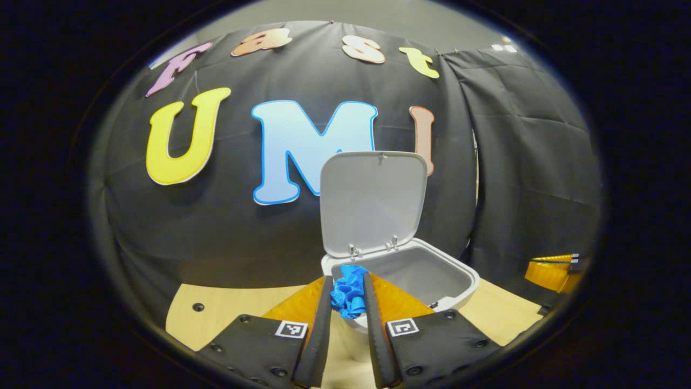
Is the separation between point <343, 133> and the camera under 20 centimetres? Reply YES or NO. NO
